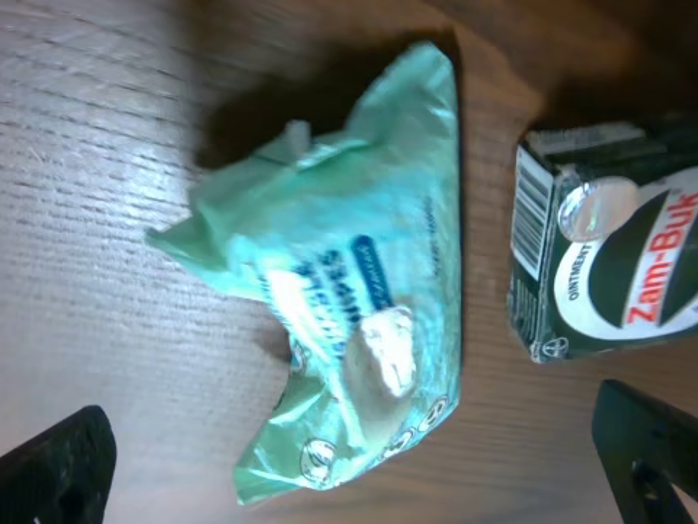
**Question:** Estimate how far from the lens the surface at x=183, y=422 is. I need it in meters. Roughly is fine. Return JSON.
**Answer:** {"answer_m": 0.17}

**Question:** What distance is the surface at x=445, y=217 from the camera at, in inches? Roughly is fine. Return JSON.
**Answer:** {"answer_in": 4}

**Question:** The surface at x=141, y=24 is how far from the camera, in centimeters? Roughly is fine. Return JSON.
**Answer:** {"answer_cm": 9}

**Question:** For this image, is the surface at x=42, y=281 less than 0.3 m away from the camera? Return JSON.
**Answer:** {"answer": true}

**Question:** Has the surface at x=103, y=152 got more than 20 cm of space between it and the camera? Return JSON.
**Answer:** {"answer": false}

